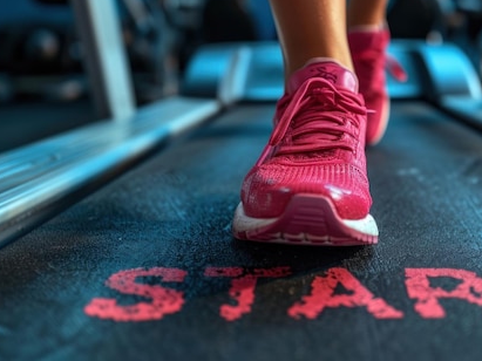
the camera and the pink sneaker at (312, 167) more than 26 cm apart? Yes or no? Yes
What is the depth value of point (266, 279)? That's 56.6 cm.
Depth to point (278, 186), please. 59.5 cm, roughly.
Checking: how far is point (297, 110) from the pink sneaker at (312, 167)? Close to 6.2 cm.
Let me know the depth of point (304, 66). It's 69.8 cm away.
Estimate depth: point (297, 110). Point (297, 110) sits about 67.0 cm away.
